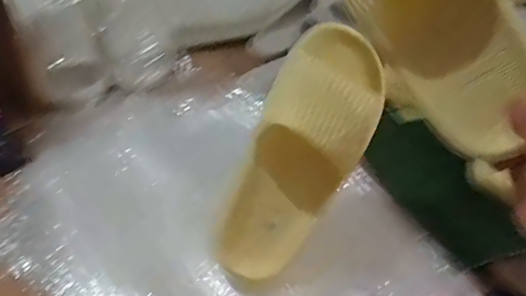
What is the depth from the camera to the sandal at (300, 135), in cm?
42.2
